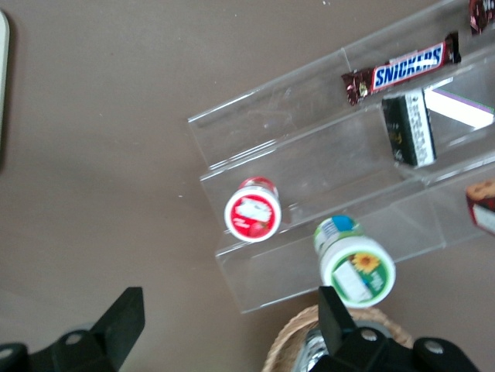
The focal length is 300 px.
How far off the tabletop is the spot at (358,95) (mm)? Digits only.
35
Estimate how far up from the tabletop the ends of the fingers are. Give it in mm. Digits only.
311
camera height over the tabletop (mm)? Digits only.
451
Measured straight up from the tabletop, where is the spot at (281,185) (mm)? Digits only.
21
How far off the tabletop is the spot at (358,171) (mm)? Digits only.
44
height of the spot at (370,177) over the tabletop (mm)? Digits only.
48
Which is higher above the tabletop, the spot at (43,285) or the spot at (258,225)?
spot at (258,225)
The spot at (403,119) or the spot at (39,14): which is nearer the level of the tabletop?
spot at (39,14)
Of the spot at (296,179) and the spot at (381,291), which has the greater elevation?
spot at (381,291)
